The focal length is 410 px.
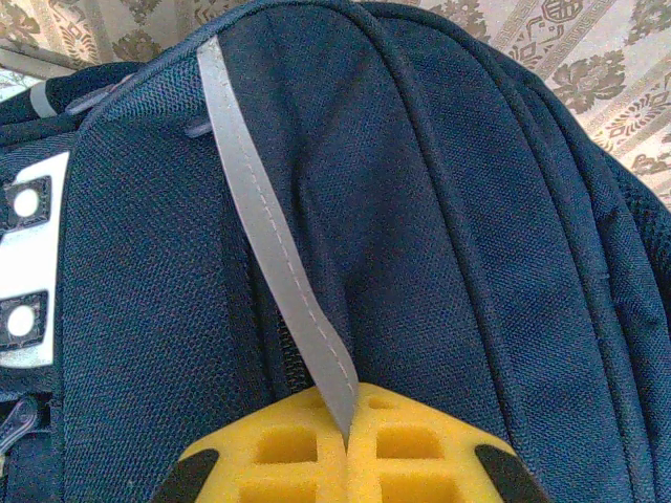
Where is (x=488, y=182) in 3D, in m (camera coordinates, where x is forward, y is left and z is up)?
(0.132, -0.048, 0.022)

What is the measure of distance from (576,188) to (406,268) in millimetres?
73

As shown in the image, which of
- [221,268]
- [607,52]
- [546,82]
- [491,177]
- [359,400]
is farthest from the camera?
[546,82]

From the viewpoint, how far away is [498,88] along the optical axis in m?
0.14

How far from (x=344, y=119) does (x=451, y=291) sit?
0.196 feet

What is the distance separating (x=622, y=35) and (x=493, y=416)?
0.38 metres

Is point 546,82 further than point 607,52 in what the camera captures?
Yes

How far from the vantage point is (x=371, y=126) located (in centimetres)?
12.5

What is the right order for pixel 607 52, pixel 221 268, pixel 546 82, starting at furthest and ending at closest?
pixel 546 82 > pixel 607 52 > pixel 221 268

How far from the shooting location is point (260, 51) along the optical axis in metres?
0.12

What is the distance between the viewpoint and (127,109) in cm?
12.5

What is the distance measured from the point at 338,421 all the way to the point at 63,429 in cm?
8.5

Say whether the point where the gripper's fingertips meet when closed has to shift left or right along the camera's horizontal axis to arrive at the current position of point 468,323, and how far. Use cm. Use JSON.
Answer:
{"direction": "right", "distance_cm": 3.4}

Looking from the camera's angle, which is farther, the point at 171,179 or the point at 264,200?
the point at 171,179

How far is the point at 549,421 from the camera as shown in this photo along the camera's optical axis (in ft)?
0.38

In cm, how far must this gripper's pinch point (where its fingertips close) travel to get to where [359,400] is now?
1.5

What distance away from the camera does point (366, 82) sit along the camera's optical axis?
0.417 ft

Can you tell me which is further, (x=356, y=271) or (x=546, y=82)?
(x=546, y=82)

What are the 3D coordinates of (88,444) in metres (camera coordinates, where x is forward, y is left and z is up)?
(0.106, 0.065, -0.050)

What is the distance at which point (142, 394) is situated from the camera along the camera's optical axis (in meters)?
0.11

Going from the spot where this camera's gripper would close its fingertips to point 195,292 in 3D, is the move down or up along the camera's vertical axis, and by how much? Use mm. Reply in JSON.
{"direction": "up", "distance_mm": 23}

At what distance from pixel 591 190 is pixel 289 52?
0.11 m

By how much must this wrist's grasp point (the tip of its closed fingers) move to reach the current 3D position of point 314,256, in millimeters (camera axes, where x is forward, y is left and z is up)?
(16, 9, 33)

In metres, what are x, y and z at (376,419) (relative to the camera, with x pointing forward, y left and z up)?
(0.072, -0.007, -0.030)

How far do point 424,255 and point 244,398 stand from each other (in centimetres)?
6.2

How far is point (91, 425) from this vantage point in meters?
0.11

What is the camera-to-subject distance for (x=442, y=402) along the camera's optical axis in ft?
0.37
